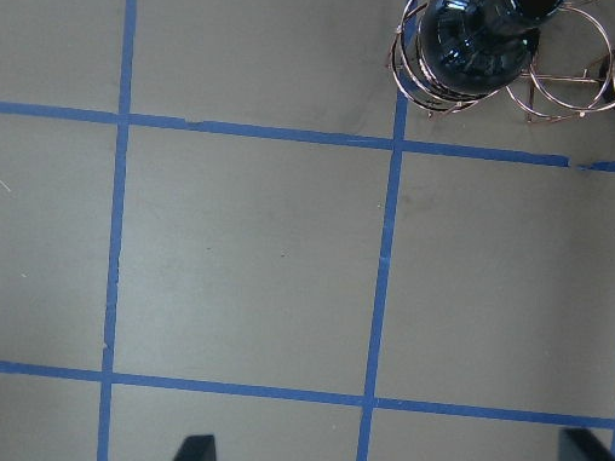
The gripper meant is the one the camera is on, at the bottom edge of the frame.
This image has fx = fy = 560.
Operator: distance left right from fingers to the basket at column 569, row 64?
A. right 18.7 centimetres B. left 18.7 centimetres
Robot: A
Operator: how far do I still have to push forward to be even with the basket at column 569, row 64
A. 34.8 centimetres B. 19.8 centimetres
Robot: A
